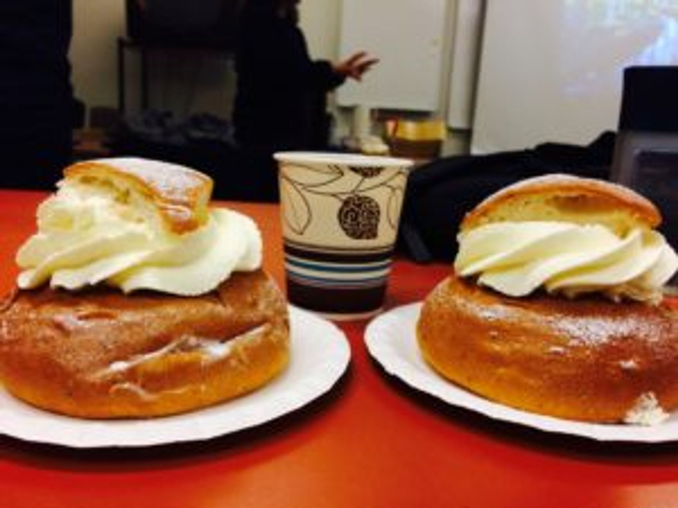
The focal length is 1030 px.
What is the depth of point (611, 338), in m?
0.362
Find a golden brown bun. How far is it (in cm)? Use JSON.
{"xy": [566, 204], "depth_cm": 39.8}
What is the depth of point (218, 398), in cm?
35.5
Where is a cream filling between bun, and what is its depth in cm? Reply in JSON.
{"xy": [132, 246], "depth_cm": 36.9}
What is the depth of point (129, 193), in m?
0.378
